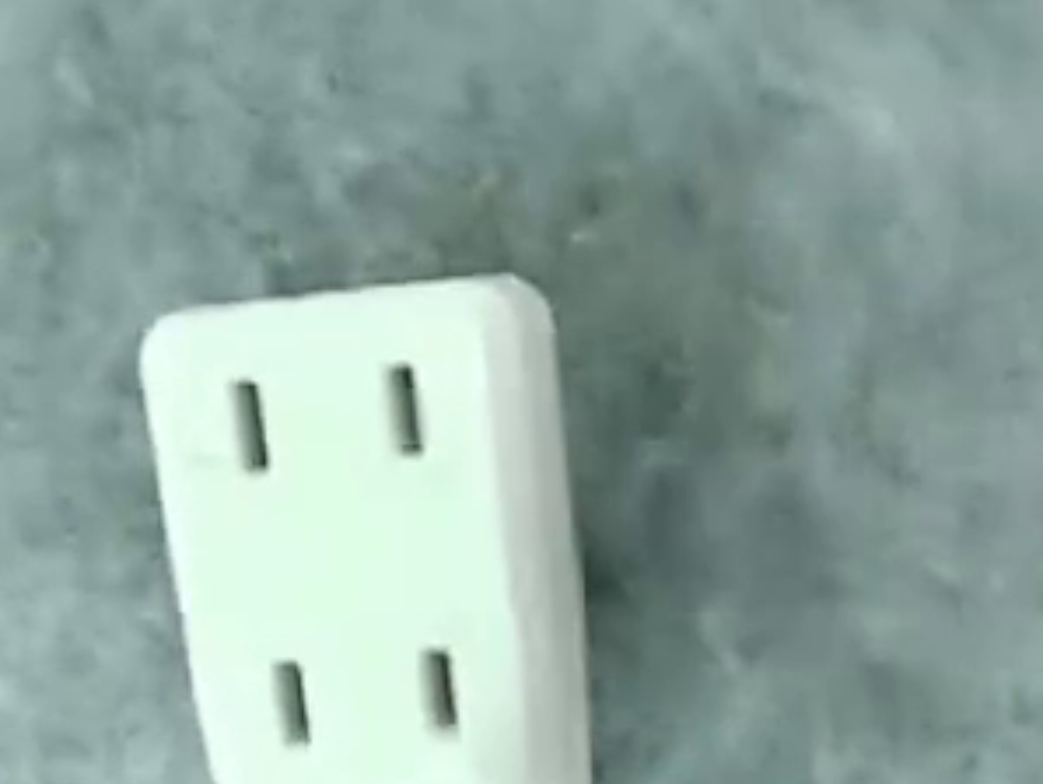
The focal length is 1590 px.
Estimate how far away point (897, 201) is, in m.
0.128
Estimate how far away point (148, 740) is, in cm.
14.8
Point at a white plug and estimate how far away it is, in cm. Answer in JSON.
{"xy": [365, 474], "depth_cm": 12.8}
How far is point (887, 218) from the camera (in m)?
0.129
